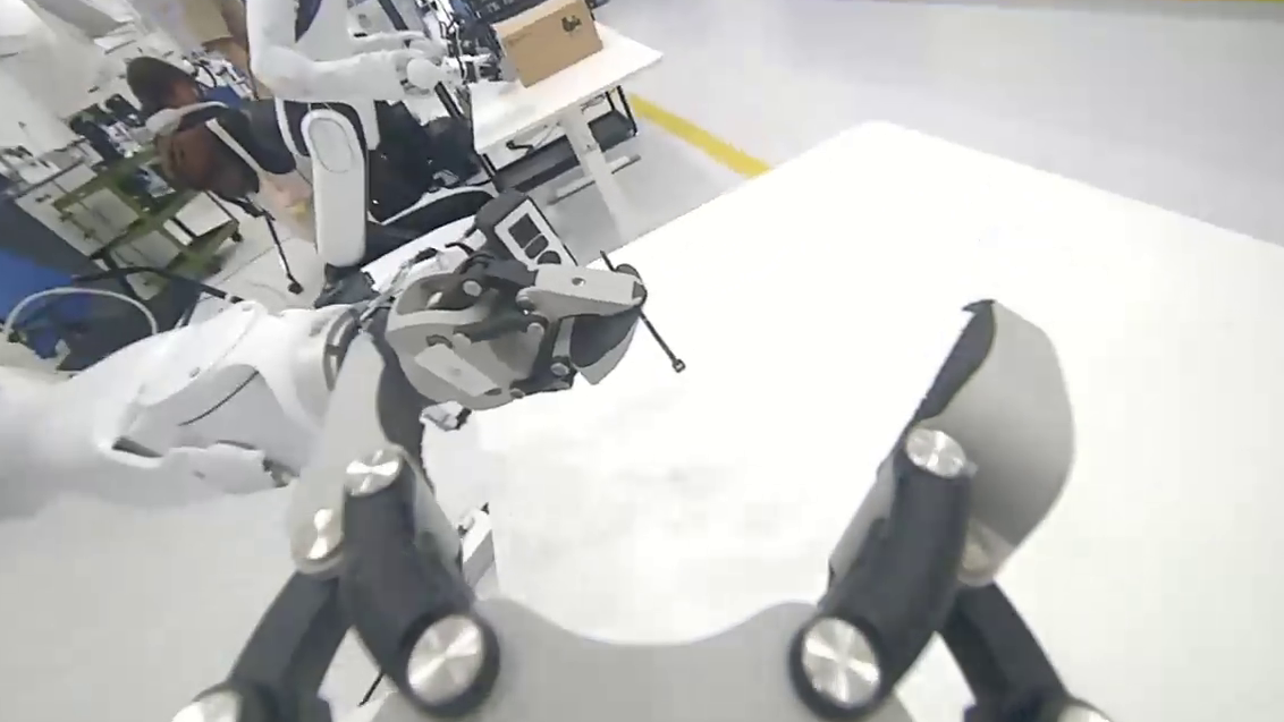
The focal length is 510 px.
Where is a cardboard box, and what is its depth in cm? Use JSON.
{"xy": [555, 33], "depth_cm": 153.5}
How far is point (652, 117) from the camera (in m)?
2.559
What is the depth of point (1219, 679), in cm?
21.6
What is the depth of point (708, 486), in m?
0.360
